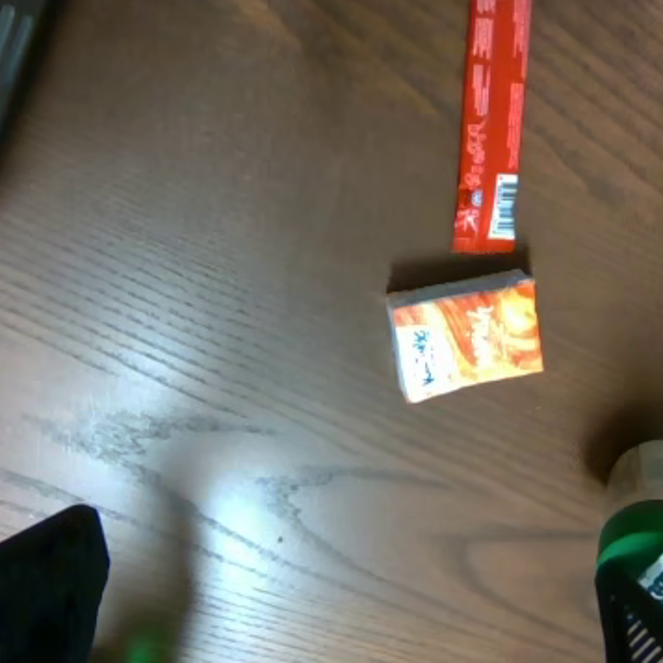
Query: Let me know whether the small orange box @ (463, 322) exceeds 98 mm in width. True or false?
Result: False.
